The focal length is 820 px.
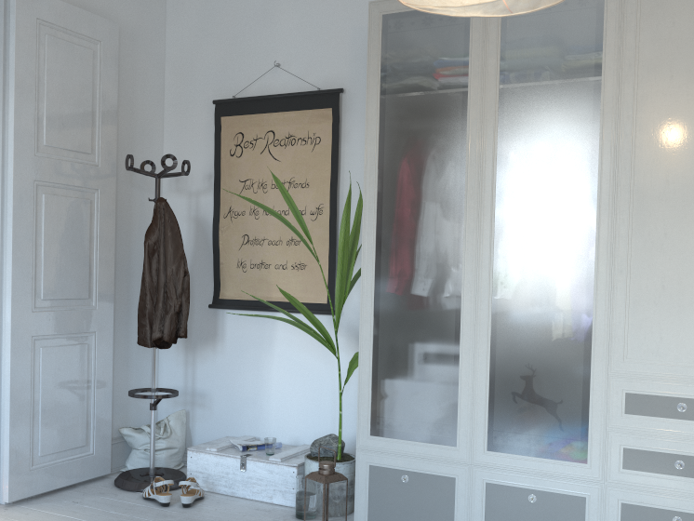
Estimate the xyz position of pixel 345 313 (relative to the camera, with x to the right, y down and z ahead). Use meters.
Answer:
(-0.01, 0.27, 4.16)

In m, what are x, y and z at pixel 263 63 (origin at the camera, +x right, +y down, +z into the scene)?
(-0.44, -1.04, 4.41)

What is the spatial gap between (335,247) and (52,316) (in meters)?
1.41

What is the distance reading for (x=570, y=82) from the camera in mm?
5680

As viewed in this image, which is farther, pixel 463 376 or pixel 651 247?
pixel 463 376

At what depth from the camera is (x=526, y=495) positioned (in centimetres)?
299

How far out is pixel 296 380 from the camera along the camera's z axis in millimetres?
4279

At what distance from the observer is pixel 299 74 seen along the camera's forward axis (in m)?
4.32

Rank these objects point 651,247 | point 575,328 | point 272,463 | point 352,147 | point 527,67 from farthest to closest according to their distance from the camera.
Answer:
point 527,67 → point 575,328 → point 352,147 → point 272,463 → point 651,247

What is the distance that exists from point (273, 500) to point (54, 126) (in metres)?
2.04

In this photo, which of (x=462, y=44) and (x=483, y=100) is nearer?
(x=483, y=100)

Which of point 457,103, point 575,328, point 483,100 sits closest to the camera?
point 483,100

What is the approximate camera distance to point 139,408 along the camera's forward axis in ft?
14.9

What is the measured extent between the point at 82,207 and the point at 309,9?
1.53 metres

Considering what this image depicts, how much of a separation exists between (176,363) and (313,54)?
1858 mm

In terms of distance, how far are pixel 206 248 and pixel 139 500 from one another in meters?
1.42

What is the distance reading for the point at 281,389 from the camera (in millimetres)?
4320

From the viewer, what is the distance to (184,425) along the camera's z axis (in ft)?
14.8

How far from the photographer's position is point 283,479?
382cm

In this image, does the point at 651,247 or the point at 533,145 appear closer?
the point at 651,247

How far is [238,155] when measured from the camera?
4.43 metres

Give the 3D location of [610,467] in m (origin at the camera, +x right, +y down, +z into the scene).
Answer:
(0.91, 0.72, 2.86)

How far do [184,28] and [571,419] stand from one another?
3.33 m
